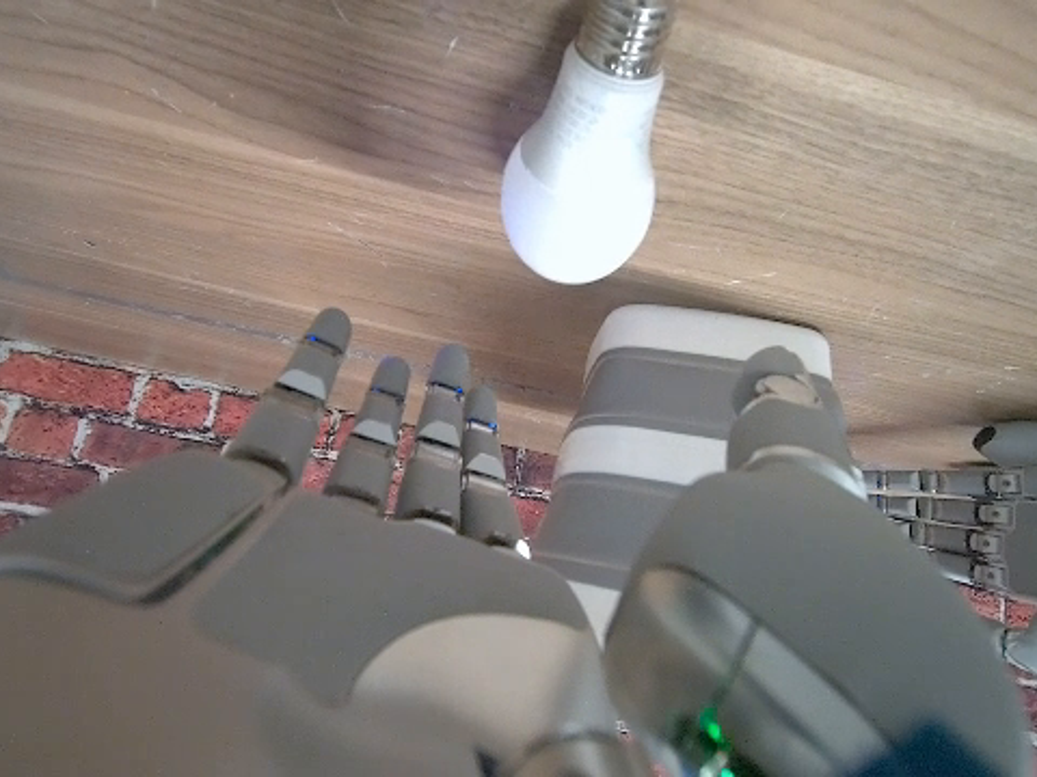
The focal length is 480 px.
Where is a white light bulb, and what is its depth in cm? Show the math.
Position in the image: (586, 165)
Opposite edges: (524, 133), (650, 145)
Apparent size = sqrt((650 - 524)**2 + (145 - 133)**2) = 127 px
Actual size ~ 4.3 cm
Depth = focal length * actual size / apparent size = 480 * 4.3 / 127 = 16.3 cm
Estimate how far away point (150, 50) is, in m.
0.20
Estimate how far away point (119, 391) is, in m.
0.71
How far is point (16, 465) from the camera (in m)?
0.67
